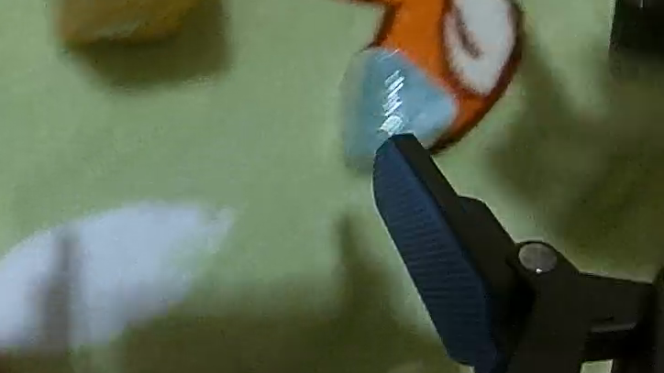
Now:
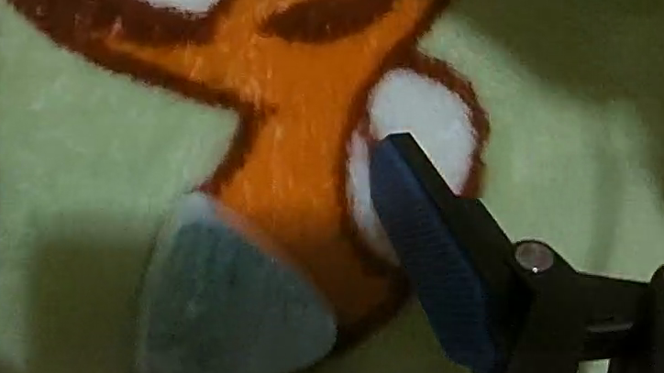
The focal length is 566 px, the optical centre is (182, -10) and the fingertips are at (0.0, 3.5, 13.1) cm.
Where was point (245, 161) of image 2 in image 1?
[391, 31]
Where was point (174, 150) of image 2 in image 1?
[349, 29]
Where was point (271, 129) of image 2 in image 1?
[402, 14]
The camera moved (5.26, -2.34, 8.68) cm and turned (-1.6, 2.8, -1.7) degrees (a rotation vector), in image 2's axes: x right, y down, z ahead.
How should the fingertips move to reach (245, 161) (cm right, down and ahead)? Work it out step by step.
In image 1: (391, 31)
Lens distortion: small
With the camera's turn undone = (391, 31) rotated by (1.6, -2.8, 1.7) degrees = (359, 20)
Shift in y = 20 - 161 = -141 px
Pixels from centre = 20 - (-10) = 30 px
Depth = (focal length * move down - pixels from centre * move ahead) / shift = (566 * (-2.34) - 30 * 8.68) / (-141) = (-1324.44 - 260.4) / (-141) = -1584.84 / (-141) = 11.2 cm
Right of the camera = (x - centre x) * depth / focal length = (245 - 182) * 11.2 / 566 = 1.2 cm
Down from the camera = (y - centre y) * depth / focal length = (161 - (-10)) * 11.2 / 566 = 3.4 cm
From the fingertips = (right, down, depth) - fingertips = (1.2, 3.4, 11.2) - (0.0, 3.5, 13.1) = (1.2, -0.1, -1.9) cm
If I closed now, would that point be between the fingertips? yes
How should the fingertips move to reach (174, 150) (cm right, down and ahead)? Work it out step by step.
In image 1: (349, 29)
Lens distortion: small
With the camera's turn undone = (349, 29) rotated by (1.6, -2.8, 1.7) degrees = (318, 17)
Shift in x = 318 - 174 = 144 px
Pixels from centre = 318 - 182 = 136 px
Depth = (focal length * move right - pixels from centre * move ahead) / shift = (566 * 5.26 - 136 * 8.68) / 144 = (2977.16 - 1180.48) / 144 = 1796.68 / 144 = 12.5 cm
Right of the camera = (x - centre x) * depth / focal length = (174 - 182) * 12.5 / 566 = -0.2 cm
Down from the camera = (y - centre y) * depth / focal length = (150 - (-10)) * 12.5 / 566 = 3.5 cm
From the fingertips = (right, down, depth) - fingertips = (-0.2, 3.5, 12.5) - (0.0, 3.5, 13.1) = (-0.2, 0.0, -0.6) cm
If I closed now, would that point be between the fingertips? yes
